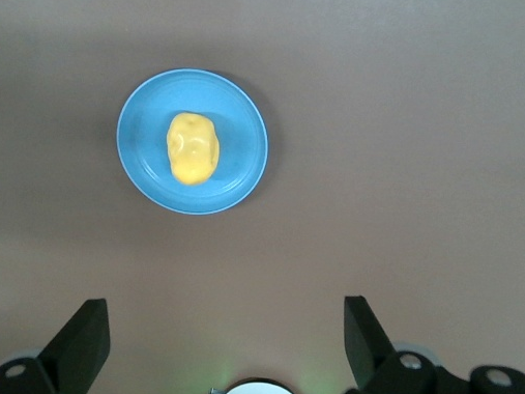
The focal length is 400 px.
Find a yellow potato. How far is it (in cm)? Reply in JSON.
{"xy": [192, 138], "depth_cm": 48.8}
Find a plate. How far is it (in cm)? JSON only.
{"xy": [184, 89], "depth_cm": 51.4}
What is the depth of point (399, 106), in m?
0.509
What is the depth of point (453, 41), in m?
0.479
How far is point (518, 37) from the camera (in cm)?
47.2
